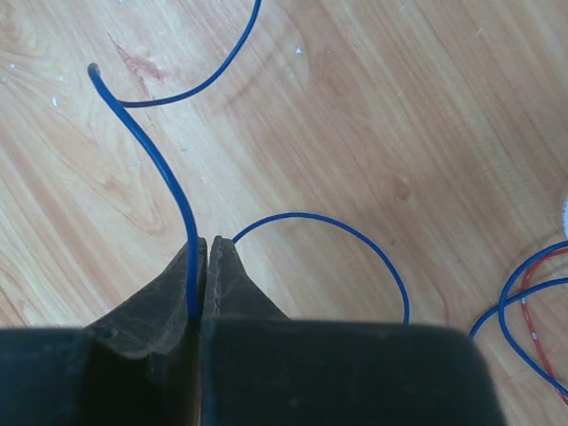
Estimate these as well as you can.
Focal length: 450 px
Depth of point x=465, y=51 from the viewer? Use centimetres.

Depth: 15.8 cm.

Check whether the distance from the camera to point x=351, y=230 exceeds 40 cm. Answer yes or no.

no

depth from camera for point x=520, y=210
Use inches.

6.8 in, roughly.

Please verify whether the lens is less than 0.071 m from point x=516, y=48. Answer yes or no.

no

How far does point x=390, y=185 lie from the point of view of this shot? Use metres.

About 0.175 m.

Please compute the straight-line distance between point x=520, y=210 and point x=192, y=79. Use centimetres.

I'd say 12.9 cm.

